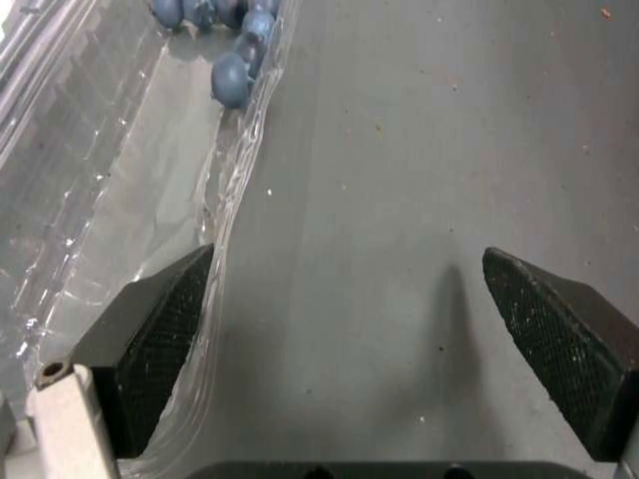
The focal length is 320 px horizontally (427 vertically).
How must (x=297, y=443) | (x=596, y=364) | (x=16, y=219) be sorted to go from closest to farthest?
1. (x=596, y=364)
2. (x=297, y=443)
3. (x=16, y=219)

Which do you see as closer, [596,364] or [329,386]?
[596,364]

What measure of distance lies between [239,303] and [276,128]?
76mm

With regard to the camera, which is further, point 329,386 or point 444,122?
point 444,122

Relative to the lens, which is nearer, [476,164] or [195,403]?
[195,403]

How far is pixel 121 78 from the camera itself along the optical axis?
0.587ft

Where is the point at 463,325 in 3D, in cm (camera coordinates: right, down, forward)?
(5.7, 2.5, 12.9)

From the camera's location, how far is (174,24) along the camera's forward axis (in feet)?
0.624

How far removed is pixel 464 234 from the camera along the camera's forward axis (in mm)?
145

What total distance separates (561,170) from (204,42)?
0.205 m

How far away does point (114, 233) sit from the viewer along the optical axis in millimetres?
144

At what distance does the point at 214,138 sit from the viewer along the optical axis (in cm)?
16.7

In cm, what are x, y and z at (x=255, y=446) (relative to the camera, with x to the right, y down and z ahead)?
(-2.3, 5.4, 11.2)

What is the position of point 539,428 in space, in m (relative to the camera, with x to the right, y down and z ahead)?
(0.078, 0.050, 0.114)

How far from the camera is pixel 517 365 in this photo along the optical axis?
0.122 metres

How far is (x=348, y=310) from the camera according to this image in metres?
0.132

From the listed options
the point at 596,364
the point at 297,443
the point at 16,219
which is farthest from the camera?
the point at 16,219

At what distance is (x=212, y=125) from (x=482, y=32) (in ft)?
0.562

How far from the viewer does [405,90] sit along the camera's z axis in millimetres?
183

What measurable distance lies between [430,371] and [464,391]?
1.3cm

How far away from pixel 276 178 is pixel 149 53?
0.105 meters

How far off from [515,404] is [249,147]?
0.142 metres

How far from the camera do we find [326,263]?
140 mm
